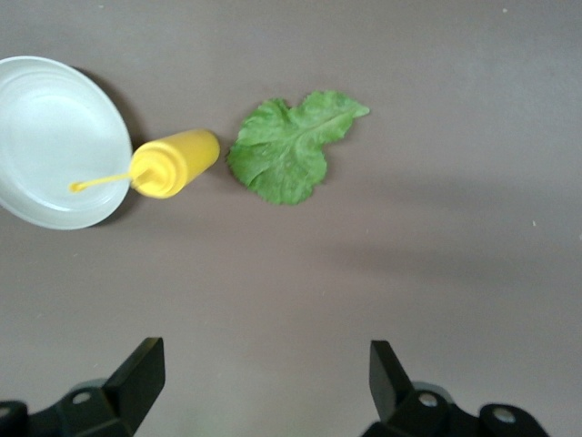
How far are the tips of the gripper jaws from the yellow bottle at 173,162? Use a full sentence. The straight-line distance between the gripper tips and the yellow bottle at 173,162 is 18.6 centimeters.
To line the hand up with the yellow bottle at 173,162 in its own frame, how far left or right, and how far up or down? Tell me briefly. You'd move 8.6 centimeters to the left and 9.2 centimeters up.
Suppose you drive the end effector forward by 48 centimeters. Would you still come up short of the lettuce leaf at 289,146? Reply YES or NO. NO
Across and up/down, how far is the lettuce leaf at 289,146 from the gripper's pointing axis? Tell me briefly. Shift 0.9 centimeters to the right and 11.6 centimeters up.
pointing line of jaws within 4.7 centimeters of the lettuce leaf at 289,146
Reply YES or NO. NO
